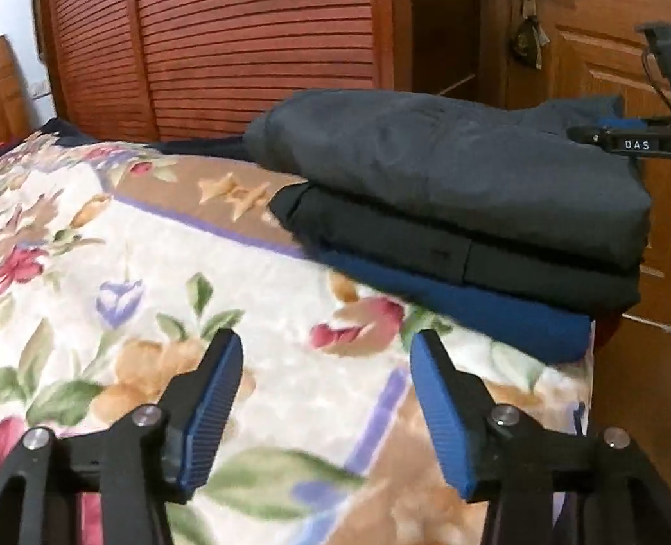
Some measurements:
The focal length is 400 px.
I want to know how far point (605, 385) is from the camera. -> 93.8 centimeters
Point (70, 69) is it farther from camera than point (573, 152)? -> yes
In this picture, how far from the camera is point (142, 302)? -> 43.0 centimeters
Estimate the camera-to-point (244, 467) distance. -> 26.9 centimeters
